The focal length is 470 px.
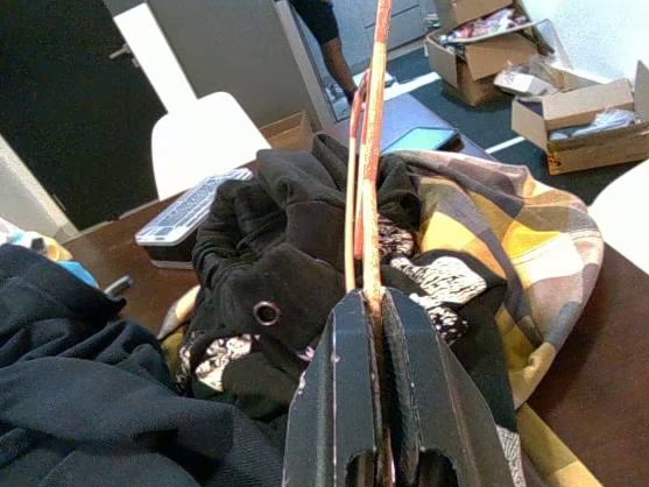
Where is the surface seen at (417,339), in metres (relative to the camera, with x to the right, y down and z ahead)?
(0.017, 0.017, 0.082)

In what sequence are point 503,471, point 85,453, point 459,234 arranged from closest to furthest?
point 503,471, point 85,453, point 459,234

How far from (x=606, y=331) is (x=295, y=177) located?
19.4 centimetres

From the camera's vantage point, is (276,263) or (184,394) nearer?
(276,263)

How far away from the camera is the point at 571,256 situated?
0.278m

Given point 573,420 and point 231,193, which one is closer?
point 573,420

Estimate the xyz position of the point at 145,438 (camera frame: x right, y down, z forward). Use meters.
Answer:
(-0.075, 0.082, 0.199)

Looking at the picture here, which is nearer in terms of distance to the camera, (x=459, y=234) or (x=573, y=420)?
(x=573, y=420)

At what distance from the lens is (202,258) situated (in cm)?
31.2

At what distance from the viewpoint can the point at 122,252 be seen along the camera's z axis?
64.4 cm

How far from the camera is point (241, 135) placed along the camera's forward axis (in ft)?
3.773

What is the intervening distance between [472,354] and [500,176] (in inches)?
6.73

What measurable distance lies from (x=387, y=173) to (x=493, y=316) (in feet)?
0.421

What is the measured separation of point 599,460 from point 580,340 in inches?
2.70

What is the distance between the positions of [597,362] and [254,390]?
0.178m

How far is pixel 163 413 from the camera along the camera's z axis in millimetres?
200

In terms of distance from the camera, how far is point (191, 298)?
1.280 ft

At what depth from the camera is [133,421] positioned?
7.83 inches

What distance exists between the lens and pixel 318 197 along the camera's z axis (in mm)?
263

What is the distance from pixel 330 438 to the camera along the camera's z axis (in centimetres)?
6.6

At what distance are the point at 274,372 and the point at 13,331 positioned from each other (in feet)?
0.575

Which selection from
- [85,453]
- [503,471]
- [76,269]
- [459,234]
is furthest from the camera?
[76,269]

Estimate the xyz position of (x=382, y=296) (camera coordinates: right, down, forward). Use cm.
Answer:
(1.3, 1.2, 10.6)
